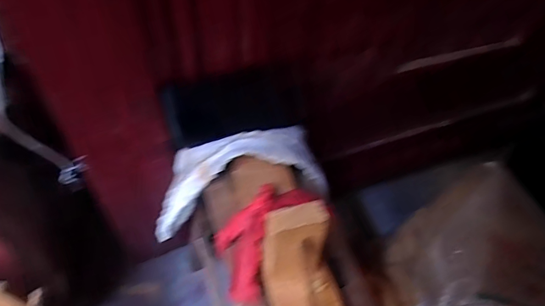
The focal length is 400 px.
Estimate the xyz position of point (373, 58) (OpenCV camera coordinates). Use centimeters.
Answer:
(15.1, -14.2, 60.7)

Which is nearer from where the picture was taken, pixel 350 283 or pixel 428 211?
pixel 350 283

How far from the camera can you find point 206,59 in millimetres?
475

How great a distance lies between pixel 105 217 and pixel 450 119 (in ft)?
2.18

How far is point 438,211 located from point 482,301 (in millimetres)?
168

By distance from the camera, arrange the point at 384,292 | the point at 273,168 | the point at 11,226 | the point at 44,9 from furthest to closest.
the point at 384,292, the point at 11,226, the point at 273,168, the point at 44,9

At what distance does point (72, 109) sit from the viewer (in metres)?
0.44

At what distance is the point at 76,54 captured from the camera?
15.69 inches

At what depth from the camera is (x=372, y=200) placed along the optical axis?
0.89 metres

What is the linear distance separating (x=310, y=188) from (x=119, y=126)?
235 mm

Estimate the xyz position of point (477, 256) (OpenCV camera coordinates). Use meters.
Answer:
(0.269, 0.136, 0.532)

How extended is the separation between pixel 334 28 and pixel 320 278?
0.33 m

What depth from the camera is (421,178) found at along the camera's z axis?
874 millimetres

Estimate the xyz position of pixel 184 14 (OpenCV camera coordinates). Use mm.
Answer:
(-92, -145, 421)

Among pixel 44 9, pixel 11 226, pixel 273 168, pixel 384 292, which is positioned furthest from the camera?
pixel 384 292

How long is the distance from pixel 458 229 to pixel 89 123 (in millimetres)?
546

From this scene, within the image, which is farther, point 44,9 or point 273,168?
point 273,168

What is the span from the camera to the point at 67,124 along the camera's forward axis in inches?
17.72

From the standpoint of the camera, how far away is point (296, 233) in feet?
1.01

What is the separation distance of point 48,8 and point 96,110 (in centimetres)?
11.8

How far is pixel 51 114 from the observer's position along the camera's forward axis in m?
0.43

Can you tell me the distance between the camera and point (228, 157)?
1.473ft

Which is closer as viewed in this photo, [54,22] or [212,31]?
[54,22]
